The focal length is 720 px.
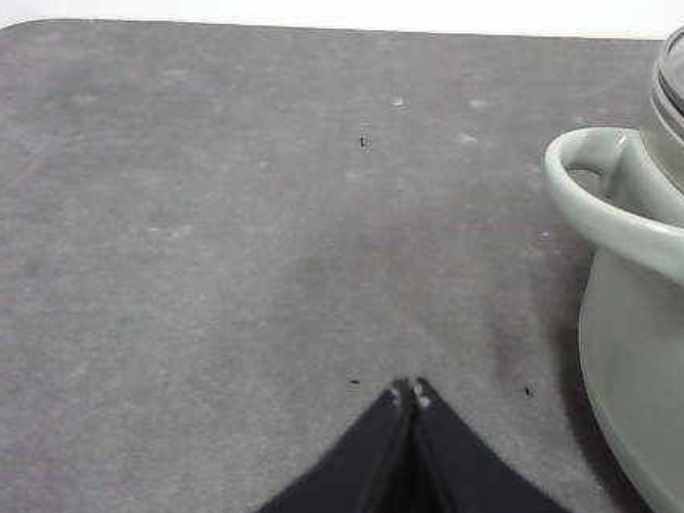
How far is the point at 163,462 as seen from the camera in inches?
10.91

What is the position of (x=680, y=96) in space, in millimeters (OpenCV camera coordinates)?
(99, -47, 205)

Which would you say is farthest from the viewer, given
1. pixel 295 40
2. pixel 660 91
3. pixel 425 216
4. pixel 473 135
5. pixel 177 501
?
pixel 295 40

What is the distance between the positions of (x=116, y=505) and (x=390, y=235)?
0.207 m

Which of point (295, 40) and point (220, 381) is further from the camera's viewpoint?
point (295, 40)

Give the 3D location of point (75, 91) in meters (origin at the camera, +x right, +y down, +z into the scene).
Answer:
(-0.208, -0.130, 0.593)

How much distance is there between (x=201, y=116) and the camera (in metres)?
0.552

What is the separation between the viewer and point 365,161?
491 millimetres

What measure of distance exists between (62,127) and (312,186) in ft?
0.643

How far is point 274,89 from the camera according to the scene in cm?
60.3

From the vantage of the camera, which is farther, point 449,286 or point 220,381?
point 449,286

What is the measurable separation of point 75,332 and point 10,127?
0.252 meters

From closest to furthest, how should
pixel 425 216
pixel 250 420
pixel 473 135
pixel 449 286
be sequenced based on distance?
pixel 250 420 < pixel 449 286 < pixel 425 216 < pixel 473 135

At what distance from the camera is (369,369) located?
31.8 centimetres

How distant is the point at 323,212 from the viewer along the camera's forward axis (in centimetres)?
43.3

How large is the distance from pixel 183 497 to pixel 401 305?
0.458 feet

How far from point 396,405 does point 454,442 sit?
16 mm

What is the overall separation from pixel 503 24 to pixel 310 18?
20.3 cm

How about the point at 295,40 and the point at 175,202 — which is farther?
the point at 295,40

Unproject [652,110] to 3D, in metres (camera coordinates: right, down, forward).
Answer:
(0.097, -0.046, 0.219)

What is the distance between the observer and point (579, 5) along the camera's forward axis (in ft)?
2.432

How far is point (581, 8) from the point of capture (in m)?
0.743

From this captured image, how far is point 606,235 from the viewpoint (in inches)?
7.34
